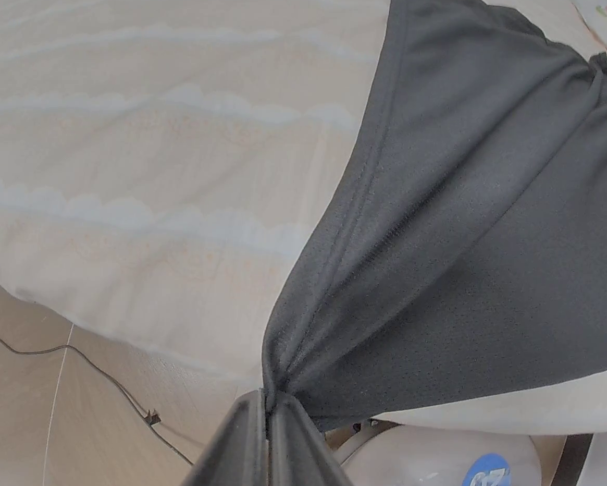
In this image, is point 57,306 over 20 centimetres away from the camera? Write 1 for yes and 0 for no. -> 0
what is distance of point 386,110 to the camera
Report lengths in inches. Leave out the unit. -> 5.6
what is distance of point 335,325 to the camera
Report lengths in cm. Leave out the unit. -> 10.7
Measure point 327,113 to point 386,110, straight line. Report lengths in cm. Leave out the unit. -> 3.3
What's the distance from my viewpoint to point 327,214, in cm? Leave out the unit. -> 12.2
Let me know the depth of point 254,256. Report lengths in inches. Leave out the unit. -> 4.7
